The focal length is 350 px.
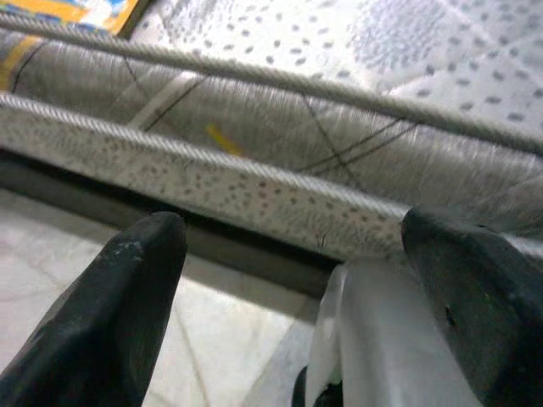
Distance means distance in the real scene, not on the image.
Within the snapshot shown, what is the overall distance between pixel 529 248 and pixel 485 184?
0.057 m

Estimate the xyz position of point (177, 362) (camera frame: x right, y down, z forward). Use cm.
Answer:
(-14.3, 24.0, 52.4)

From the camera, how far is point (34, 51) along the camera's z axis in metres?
0.270

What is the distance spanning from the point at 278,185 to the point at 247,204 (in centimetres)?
6.5

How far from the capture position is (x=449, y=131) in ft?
0.641

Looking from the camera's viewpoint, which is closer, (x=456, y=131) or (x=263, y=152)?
(x=456, y=131)

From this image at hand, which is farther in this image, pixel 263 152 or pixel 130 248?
pixel 263 152

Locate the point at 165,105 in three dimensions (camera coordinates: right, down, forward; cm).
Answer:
(-8.0, -7.4, 26.0)

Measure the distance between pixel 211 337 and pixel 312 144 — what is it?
41.2cm

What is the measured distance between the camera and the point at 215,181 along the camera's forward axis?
1.017 ft

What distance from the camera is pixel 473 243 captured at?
6.8cm

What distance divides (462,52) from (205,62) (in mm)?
162

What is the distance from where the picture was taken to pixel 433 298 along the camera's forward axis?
3.27 inches

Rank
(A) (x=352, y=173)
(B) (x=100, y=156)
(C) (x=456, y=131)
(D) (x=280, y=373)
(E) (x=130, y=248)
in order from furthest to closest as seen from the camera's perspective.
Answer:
(D) (x=280, y=373)
(B) (x=100, y=156)
(A) (x=352, y=173)
(C) (x=456, y=131)
(E) (x=130, y=248)

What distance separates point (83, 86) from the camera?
27.4cm

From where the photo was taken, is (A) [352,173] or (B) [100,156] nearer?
(A) [352,173]

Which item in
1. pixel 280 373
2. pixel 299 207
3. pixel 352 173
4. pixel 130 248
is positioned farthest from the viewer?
pixel 280 373

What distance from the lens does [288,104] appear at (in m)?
0.221

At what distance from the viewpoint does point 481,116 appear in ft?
0.622

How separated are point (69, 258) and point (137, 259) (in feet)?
2.000

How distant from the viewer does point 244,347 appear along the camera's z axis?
531 millimetres

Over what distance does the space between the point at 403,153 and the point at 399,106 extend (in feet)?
0.092

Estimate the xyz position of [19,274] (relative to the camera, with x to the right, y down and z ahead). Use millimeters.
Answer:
(-420, 116, 575)
